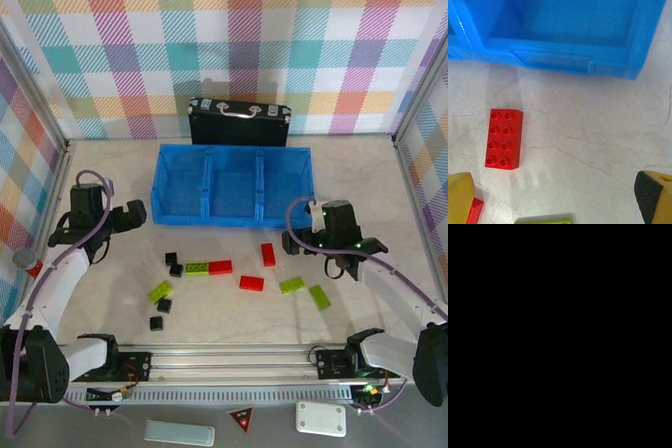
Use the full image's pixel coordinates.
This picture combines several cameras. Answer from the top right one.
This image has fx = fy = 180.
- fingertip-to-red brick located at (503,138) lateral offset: 5.3 cm left
